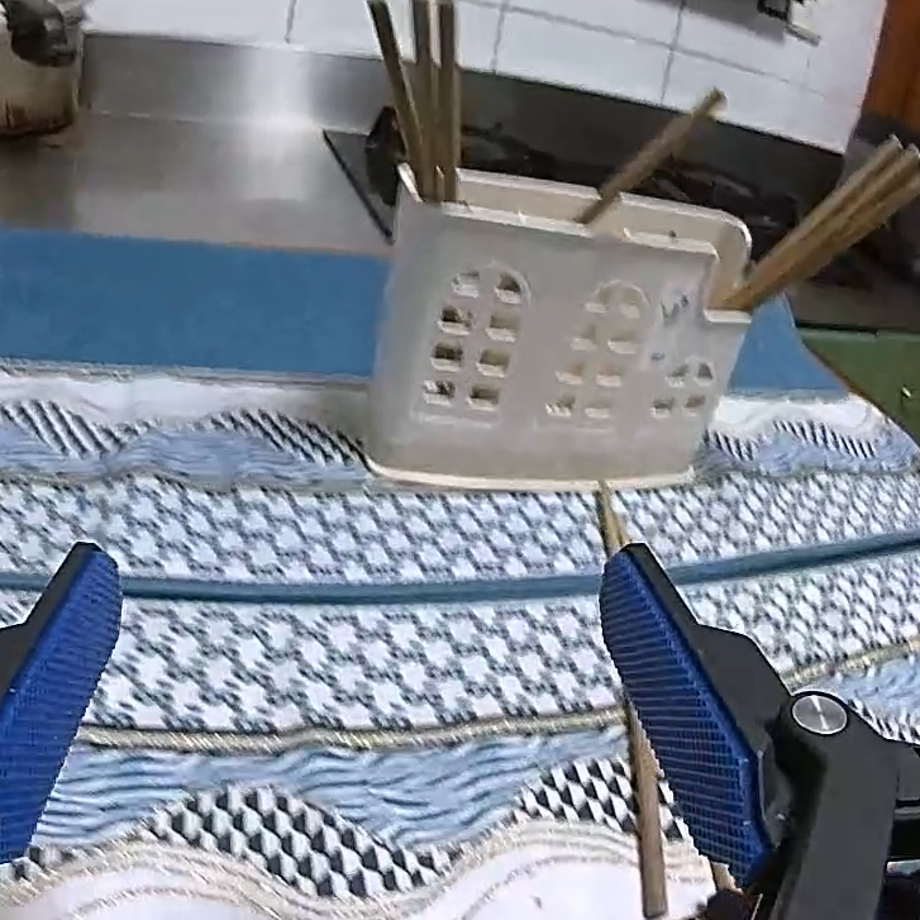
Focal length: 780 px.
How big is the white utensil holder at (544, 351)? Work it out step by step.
Physical span: about 15.6 cm
Opposite edges: (541, 487), (583, 189)
Apparent span = sqrt((583 - 541)^2 + (487 - 189)^2) = 301 px
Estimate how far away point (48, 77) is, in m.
0.854
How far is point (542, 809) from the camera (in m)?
0.234
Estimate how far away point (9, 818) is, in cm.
6.6
